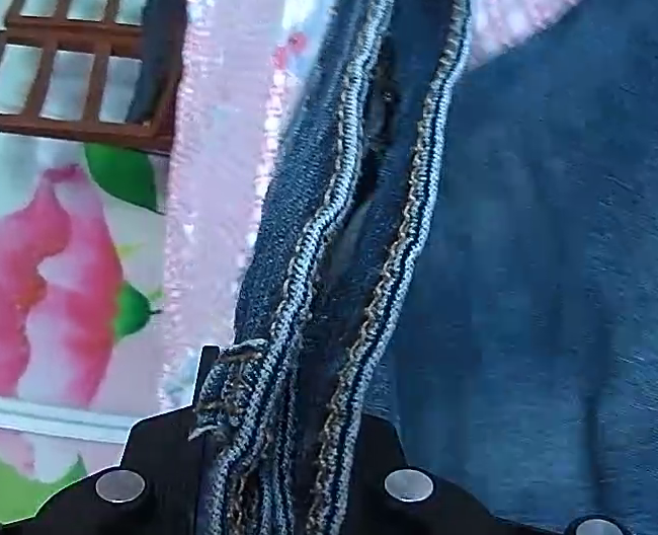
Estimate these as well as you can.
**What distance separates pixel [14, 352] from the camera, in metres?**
About 1.219 m from the camera.

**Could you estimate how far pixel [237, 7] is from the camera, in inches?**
Maybe 24.3 in.

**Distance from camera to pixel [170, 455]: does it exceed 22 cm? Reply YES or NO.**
NO.

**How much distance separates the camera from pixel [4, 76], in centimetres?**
About 121.4 cm.

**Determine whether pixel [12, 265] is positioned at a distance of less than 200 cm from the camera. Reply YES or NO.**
YES.

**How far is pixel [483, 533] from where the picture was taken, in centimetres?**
It's about 7.5 cm away.

